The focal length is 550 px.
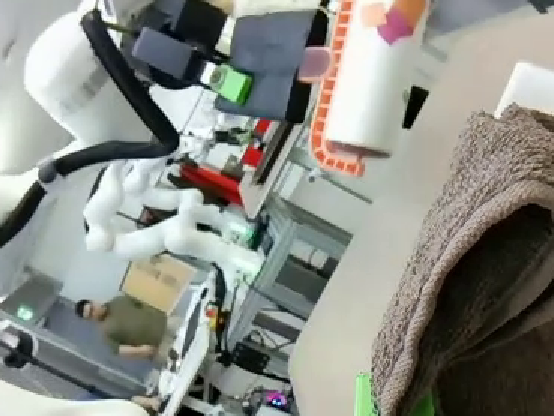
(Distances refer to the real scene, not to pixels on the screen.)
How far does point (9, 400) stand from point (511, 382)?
2.129 feet

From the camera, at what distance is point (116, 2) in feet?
1.462

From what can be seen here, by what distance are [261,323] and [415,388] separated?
2079mm

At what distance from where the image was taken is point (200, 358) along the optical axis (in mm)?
2126

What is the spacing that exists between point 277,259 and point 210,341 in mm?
442

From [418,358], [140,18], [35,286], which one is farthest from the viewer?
[35,286]

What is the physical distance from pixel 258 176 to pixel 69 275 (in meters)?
3.869

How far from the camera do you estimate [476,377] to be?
0.141 metres

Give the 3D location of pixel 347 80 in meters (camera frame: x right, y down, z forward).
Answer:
(0.039, -0.072, 0.301)

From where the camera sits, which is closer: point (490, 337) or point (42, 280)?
point (490, 337)

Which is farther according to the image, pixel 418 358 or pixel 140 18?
pixel 140 18

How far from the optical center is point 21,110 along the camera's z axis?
12.212 ft

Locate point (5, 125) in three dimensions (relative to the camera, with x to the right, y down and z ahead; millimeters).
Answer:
(-1920, -609, 3542)

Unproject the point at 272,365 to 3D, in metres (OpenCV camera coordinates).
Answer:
(-0.020, 0.640, 2.168)

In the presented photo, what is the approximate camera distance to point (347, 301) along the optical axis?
0.723 m

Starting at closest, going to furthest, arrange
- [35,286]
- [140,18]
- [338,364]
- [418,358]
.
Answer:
[418,358] → [140,18] → [338,364] → [35,286]

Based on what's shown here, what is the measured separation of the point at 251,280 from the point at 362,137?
6.011ft

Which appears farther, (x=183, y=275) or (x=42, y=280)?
(x=42, y=280)

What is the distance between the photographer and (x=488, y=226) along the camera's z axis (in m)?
0.106

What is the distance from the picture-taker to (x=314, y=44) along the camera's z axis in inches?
13.44

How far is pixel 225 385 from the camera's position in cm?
233.2

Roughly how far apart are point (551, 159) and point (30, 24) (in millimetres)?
3725

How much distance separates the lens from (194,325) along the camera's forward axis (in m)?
2.627
